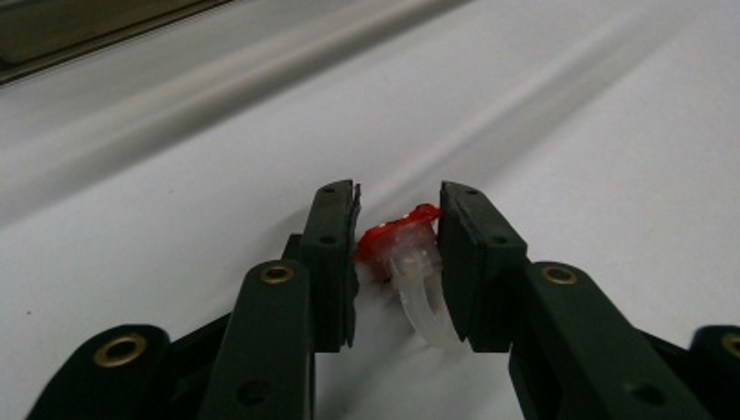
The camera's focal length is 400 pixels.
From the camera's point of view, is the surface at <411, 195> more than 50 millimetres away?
yes
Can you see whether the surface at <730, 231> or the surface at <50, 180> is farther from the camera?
Of the surface at <730, 231> and the surface at <50, 180>, the one farther from the camera is the surface at <730, 231>.
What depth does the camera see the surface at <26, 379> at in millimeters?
The distance from the camera to the surface at <26, 379> is 85 millimetres.
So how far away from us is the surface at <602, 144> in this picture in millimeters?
The camera sees the surface at <602, 144> at a depth of 144 millimetres.
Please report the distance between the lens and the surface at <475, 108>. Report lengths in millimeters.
The photo places the surface at <475, 108> at a depth of 144 millimetres.
